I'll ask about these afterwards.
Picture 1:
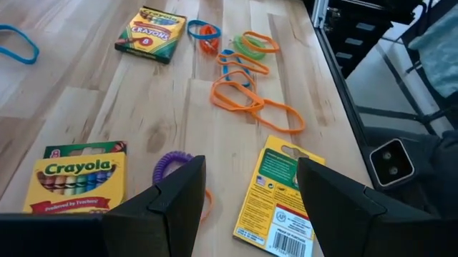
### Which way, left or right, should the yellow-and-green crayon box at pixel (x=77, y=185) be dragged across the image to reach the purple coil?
right

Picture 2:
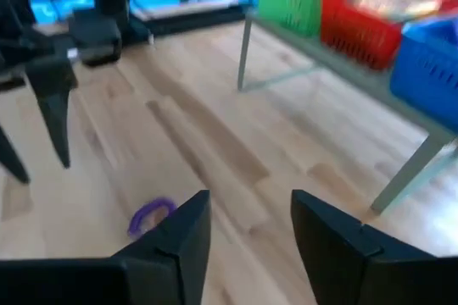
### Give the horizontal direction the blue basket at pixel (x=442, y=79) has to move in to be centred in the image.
left

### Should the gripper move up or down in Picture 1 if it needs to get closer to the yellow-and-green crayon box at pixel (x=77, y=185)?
down

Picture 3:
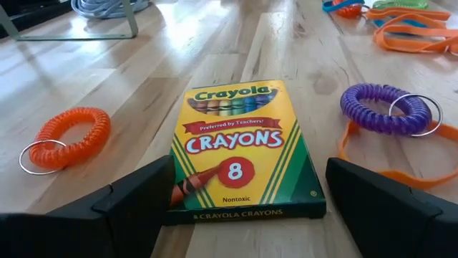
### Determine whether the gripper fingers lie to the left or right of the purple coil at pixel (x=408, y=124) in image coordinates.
left

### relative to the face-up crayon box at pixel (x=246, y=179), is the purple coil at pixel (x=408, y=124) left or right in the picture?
right

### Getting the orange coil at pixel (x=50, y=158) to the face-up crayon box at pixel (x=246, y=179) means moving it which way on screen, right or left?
right

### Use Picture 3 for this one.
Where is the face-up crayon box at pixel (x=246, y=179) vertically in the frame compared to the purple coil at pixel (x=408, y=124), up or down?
down

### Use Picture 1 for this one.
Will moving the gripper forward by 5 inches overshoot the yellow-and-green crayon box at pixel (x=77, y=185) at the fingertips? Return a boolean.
True

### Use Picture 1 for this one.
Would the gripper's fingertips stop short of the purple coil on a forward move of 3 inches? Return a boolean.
True

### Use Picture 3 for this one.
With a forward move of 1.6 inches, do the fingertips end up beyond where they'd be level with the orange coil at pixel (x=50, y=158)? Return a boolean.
True

